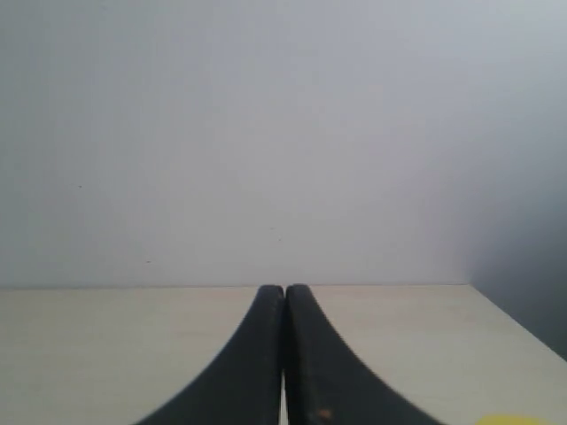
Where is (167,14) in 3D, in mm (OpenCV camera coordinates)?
(-154, -243, 592)

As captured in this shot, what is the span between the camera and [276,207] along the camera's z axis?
68.4 cm

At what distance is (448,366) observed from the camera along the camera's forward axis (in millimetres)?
527

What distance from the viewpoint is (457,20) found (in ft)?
2.088

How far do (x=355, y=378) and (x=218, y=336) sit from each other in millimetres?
522

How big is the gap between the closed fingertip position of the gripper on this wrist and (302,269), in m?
0.606

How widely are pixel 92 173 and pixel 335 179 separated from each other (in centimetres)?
36.1

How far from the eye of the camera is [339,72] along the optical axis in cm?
63.8

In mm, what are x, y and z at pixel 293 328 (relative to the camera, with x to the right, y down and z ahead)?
(2, 28, 93)

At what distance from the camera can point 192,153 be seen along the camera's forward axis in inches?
25.45

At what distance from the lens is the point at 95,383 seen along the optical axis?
468 mm

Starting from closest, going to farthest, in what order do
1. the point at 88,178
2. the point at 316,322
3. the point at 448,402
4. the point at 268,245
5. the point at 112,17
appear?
the point at 316,322 < the point at 448,402 < the point at 112,17 < the point at 88,178 < the point at 268,245

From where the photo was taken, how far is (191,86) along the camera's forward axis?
24.42 inches

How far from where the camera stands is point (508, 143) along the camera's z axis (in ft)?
2.288

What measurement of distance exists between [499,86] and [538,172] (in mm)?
162

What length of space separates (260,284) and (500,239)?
16.19 inches

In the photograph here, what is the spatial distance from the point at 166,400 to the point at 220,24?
1.544 feet

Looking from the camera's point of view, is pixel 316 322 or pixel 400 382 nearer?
pixel 316 322

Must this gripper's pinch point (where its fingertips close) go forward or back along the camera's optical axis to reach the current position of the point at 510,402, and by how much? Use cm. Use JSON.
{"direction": "forward", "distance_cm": 34.9}

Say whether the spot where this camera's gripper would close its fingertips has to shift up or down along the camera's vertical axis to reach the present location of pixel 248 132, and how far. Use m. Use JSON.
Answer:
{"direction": "up", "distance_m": 0.125}

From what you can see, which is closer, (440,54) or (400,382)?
(400,382)

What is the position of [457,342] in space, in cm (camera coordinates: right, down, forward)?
(23.0, 19.3, 57.9)

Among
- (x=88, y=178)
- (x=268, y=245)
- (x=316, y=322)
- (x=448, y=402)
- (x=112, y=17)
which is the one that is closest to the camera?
(x=316, y=322)

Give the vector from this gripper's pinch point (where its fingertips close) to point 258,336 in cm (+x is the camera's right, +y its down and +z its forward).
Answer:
(-0.4, -0.3, -3.2)

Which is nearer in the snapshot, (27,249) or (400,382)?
(400,382)

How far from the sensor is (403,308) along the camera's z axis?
2.166 feet

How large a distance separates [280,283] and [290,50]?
14.41 inches
